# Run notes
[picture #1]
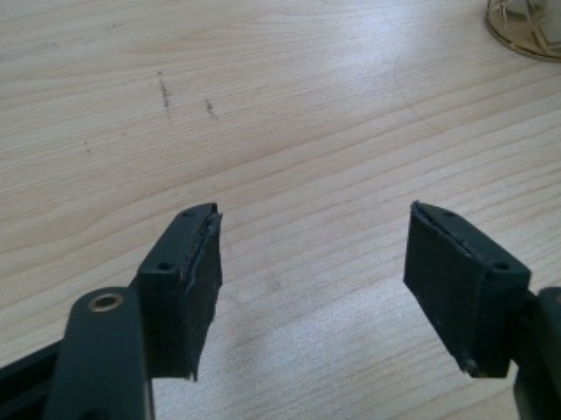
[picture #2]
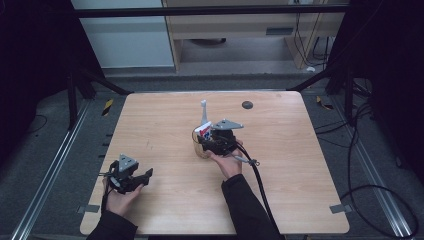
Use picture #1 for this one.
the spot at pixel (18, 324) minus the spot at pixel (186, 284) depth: 68 millimetres
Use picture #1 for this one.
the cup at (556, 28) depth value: 206 millimetres
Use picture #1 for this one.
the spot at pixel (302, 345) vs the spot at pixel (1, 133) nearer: the spot at pixel (302, 345)
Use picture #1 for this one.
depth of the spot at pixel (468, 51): 214 millimetres
